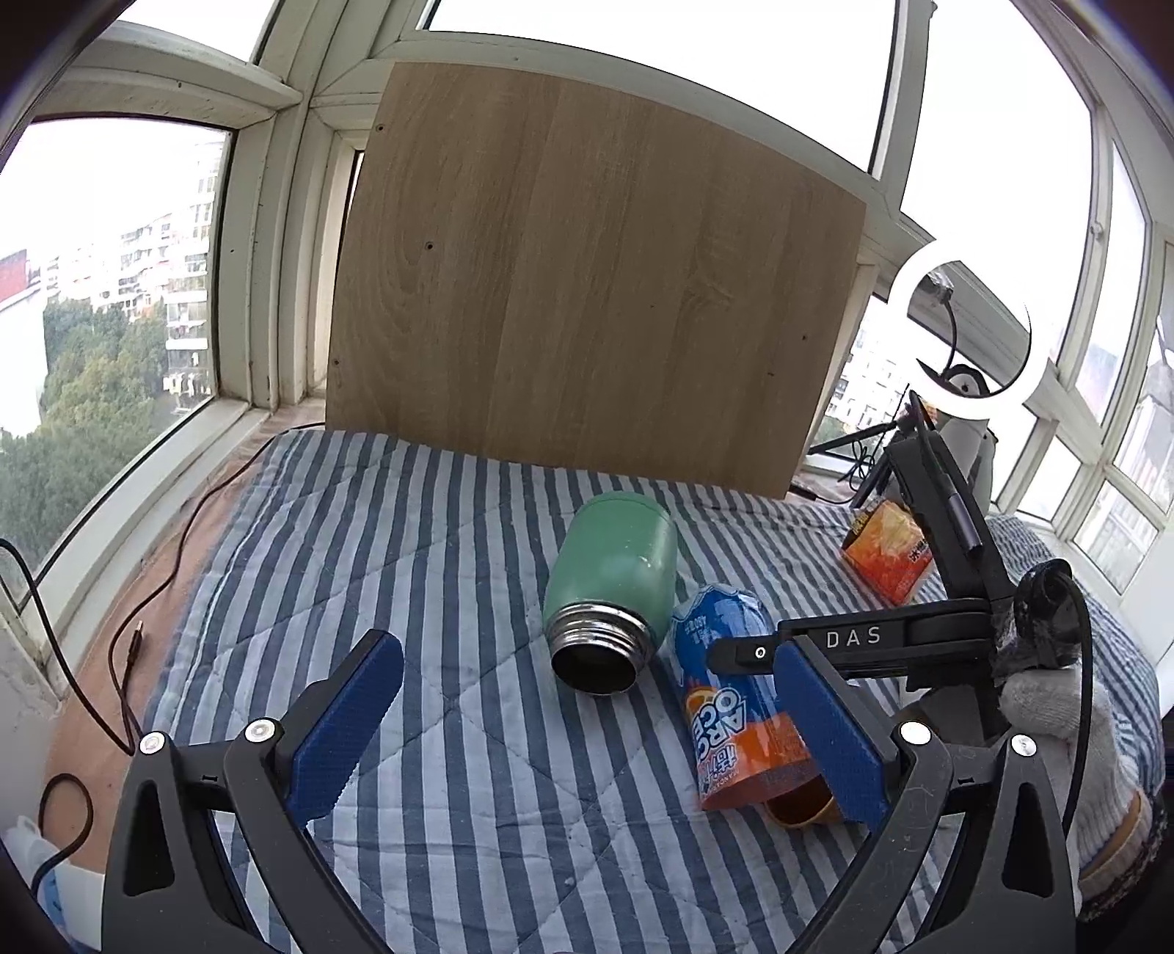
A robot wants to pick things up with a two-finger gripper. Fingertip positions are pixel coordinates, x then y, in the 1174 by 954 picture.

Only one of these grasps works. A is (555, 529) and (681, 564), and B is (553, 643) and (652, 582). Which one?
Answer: A

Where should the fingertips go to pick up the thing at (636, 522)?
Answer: [[539, 563], [681, 604]]

